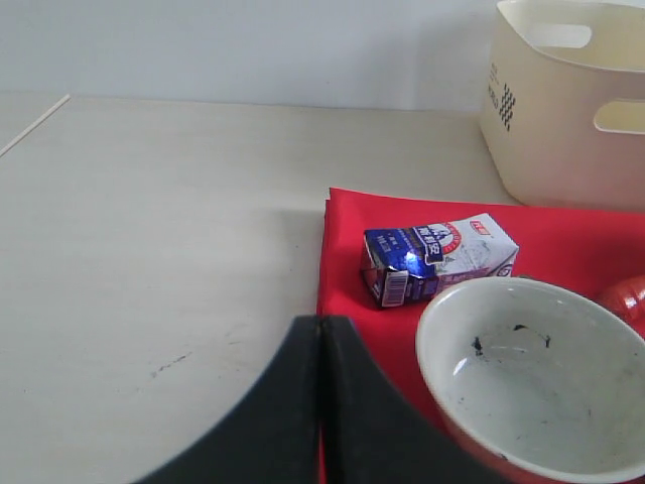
(1) Is it the point at (218, 196) or the point at (27, 370) that's closer to the camera?
Solution: point at (27, 370)
(2) Would you say the point at (433, 377) sits under 18 centimeters away from the camera? Write 1 for yes and 0 for no.
Solution: 0
(3) What is the distance between the camera and the point at (184, 394)? In centimeters, please. Roughly is fine. Leave out the unit.
Solution: 30
(4) closest to cam between the point at (36, 229) and the point at (492, 221)?
Solution: point at (492, 221)
(5) I need to know if the point at (398, 333) is closer than 20 centimeters to the camera. Write 1 for yes and 0 for no.
Solution: 0
(6) I need the actual distance from the point at (492, 221) to the point at (398, 333), not the on-screen one. In centimeters, please. Roughly is fine. Leave out the unit.
Solution: 11
(7) Using depth, how far is the point at (433, 377) from the point at (36, 229)? In centimeters, please. Roughly is fine. Leave out the unit.
Solution: 36
(8) What is the Euclidean distance between the point at (184, 394) and the point at (27, 370)? In centimeters, please. Roughly is fine. Leave out the unit.
Solution: 10
